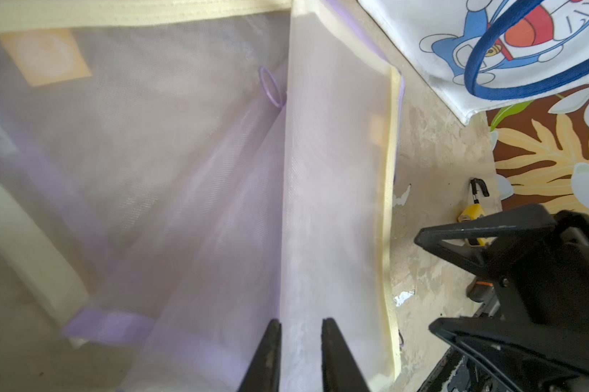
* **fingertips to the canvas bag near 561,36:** 41 centimetres
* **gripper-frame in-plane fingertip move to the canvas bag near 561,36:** 29 centimetres right and 12 centimetres up
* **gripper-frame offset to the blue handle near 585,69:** 32 centimetres right, 9 centimetres up and 24 centimetres forward
